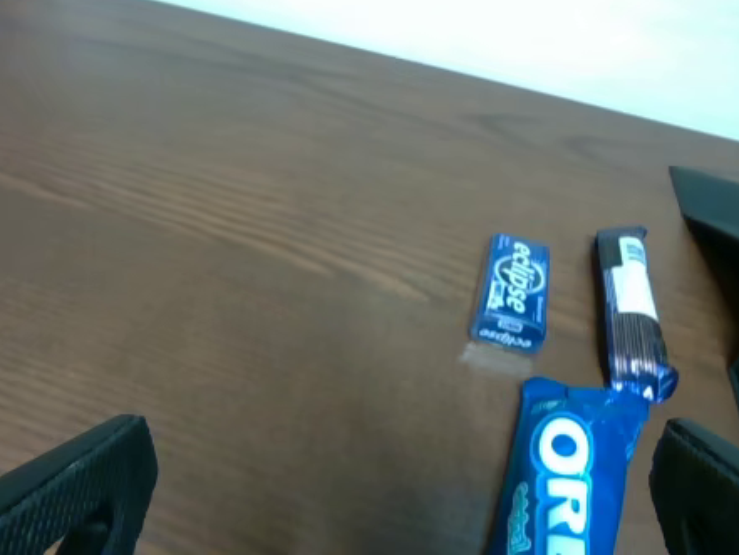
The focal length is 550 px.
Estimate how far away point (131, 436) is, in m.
0.089
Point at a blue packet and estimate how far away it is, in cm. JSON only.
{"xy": [557, 518], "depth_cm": 19.9}
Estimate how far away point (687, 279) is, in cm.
38.2
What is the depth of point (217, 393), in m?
0.260
